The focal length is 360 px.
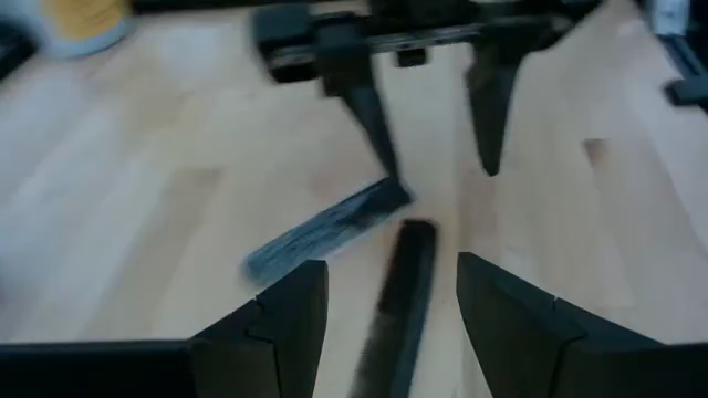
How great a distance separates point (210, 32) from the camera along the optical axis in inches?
17.55

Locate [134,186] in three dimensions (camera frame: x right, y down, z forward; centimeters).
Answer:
(-18.7, -1.4, 29.8)

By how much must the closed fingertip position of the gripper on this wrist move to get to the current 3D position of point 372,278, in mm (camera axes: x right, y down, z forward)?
(-1, 28, 113)

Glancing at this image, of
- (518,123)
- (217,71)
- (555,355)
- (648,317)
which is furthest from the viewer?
(217,71)

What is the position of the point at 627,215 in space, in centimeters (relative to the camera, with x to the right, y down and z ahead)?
(17.3, 0.8, 22.6)

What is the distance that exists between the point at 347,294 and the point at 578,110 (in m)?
0.237

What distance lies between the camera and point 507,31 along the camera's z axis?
6.83 inches

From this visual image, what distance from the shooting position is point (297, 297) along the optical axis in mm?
75

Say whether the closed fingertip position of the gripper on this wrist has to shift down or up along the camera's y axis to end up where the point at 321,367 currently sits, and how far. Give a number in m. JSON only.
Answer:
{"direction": "down", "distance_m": 0.071}

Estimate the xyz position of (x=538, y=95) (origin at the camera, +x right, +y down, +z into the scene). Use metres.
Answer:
(0.155, -0.092, 0.304)

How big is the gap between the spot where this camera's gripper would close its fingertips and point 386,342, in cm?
10.6

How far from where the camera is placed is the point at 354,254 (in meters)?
0.234

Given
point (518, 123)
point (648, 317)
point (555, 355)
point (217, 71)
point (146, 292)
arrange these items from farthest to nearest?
1. point (217, 71)
2. point (518, 123)
3. point (146, 292)
4. point (648, 317)
5. point (555, 355)

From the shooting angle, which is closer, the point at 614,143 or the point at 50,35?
the point at 614,143

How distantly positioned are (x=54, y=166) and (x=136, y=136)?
0.250ft

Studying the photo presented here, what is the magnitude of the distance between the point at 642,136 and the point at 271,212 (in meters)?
0.281

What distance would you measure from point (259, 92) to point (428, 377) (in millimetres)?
297

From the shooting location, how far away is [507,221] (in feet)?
0.770

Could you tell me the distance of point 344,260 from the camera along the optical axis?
0.232m

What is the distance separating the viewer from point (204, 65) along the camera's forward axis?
401mm

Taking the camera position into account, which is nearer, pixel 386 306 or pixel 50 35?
pixel 386 306

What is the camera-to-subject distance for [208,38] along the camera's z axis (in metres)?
0.439

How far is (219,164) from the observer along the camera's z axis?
302 mm

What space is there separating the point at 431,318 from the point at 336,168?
135 mm

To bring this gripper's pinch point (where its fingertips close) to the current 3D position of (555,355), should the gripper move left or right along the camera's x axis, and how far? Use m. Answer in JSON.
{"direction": "right", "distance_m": 0.024}

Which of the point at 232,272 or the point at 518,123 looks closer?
the point at 232,272

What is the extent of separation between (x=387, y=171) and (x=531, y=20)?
0.102 meters
